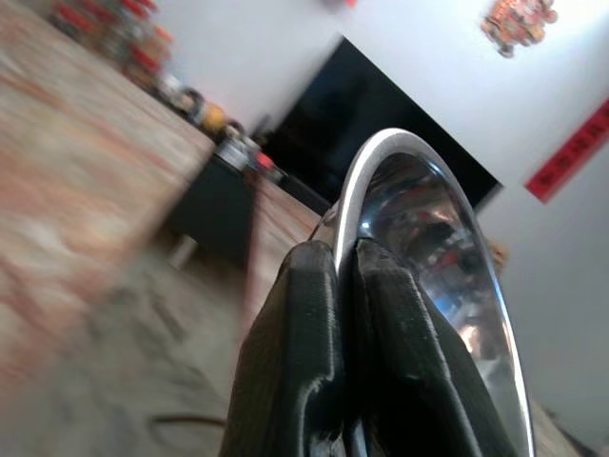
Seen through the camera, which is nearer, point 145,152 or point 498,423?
point 498,423

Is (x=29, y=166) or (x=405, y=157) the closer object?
(x=405, y=157)

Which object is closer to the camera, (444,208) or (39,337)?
(444,208)

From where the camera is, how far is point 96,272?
32.1 cm

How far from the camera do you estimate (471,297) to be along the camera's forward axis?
205 millimetres

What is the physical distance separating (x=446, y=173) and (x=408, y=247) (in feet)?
0.132

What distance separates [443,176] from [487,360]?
0.319 feet

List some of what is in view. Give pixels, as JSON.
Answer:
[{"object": "red banner", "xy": [573, 150]}, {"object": "red-gold ornament", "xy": [517, 22]}]

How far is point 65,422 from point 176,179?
0.720 m

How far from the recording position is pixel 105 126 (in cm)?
58.7

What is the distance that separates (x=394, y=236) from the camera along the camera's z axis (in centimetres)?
18.5

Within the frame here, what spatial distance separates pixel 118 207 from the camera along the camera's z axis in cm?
42.6

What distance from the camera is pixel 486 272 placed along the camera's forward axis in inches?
8.07

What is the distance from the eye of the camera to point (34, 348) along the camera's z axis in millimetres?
234

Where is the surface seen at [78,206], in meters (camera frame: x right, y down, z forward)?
(-0.225, -0.023, 0.378)

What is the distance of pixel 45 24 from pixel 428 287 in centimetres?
98.9

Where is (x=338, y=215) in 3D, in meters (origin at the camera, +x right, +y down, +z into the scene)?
(0.008, -0.003, 0.097)

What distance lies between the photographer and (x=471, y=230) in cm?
20.3
